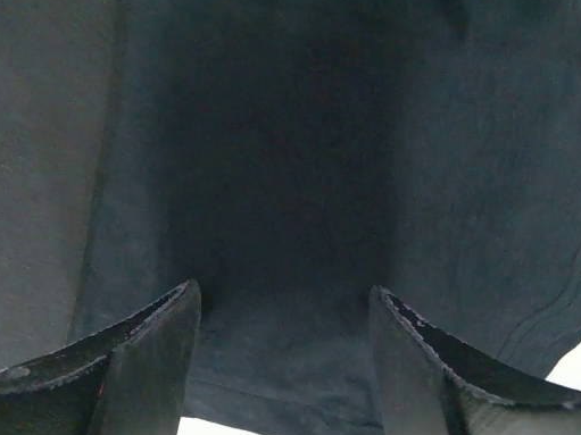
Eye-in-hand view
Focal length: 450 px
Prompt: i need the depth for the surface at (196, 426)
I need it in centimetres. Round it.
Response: 18 centimetres.

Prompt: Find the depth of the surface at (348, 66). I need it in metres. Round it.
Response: 0.12 metres.

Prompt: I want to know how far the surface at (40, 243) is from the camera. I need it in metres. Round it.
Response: 0.14 metres.

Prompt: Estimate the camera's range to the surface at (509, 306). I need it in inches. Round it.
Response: 6 inches.

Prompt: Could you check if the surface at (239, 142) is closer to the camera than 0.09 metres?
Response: No.

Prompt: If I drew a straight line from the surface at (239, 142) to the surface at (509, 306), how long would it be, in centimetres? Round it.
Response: 11 centimetres.

